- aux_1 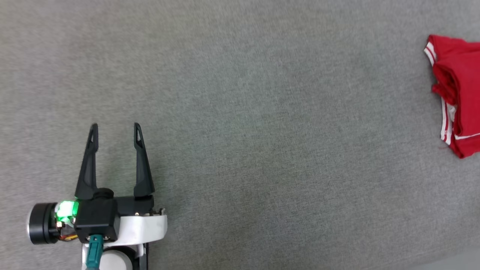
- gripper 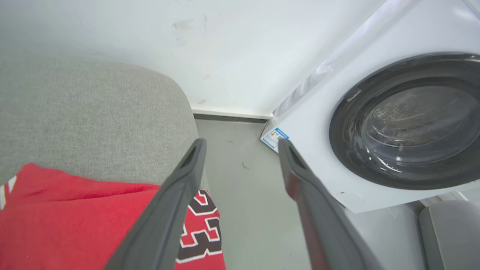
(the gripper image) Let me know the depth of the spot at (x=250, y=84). around 65.4 cm
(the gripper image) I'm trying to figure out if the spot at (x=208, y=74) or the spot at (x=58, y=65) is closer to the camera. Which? the spot at (x=58, y=65)
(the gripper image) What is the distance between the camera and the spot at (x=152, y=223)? around 6.0 cm
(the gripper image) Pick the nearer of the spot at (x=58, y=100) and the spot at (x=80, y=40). the spot at (x=58, y=100)
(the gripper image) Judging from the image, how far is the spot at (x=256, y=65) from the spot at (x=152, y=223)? around 58.9 cm
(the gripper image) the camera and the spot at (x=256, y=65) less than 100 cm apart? yes
